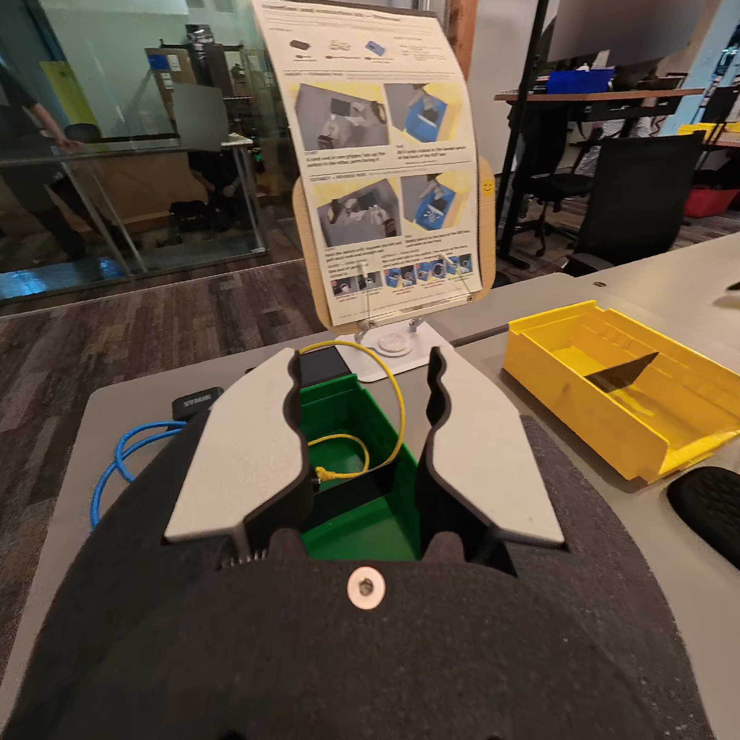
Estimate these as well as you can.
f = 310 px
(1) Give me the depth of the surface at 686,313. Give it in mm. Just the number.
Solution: 808
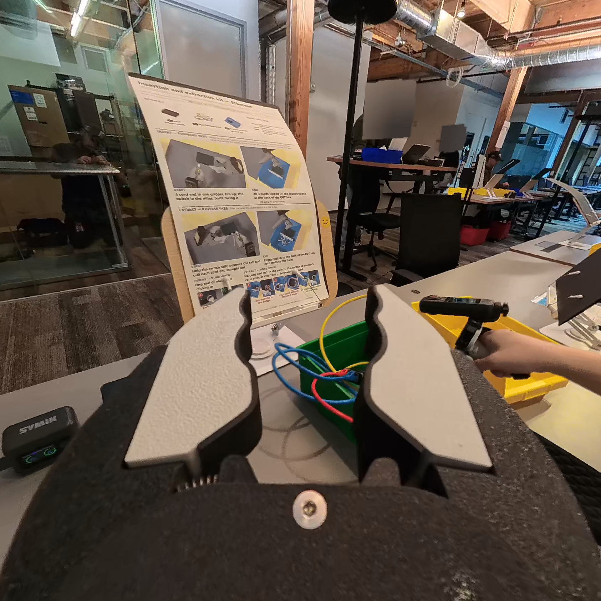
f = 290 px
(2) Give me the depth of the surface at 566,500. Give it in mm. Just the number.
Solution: 51
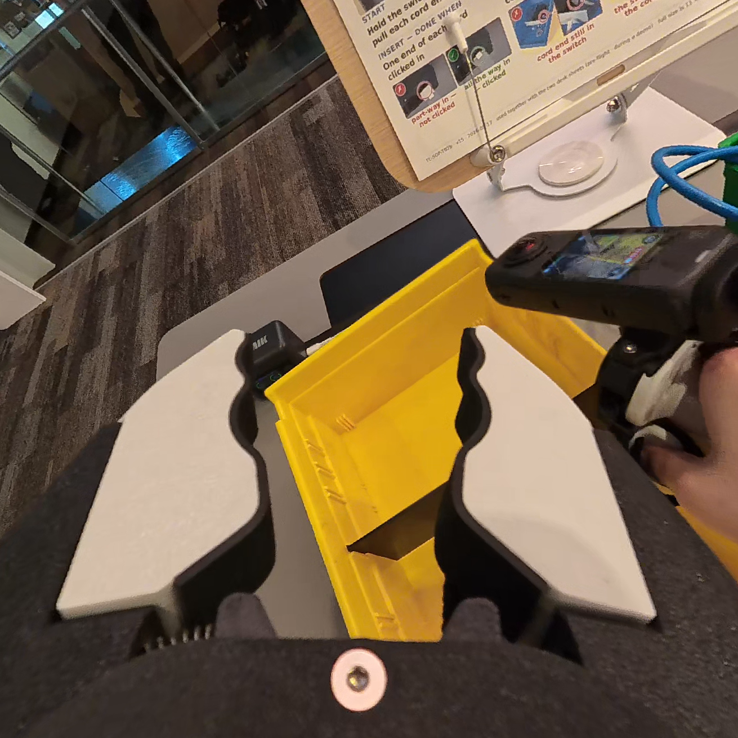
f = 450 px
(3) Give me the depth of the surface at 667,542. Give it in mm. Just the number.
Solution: 70
